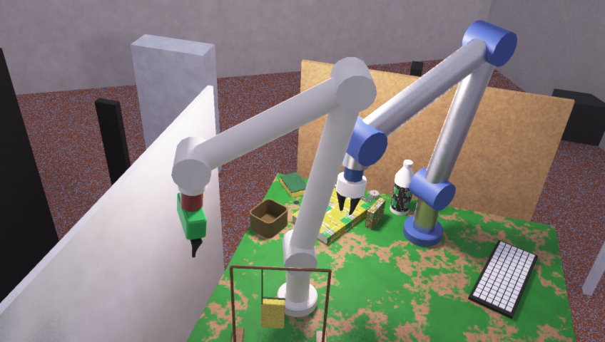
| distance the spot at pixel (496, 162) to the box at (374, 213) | 2 ft. |
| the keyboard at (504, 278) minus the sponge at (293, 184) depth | -1 ft. |
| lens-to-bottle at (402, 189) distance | 6 ft. |
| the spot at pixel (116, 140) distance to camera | 9 ft. |
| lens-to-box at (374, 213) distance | 6 ft. |
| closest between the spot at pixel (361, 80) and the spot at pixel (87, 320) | The spot at pixel (361, 80). |
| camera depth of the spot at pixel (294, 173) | 7 ft. |
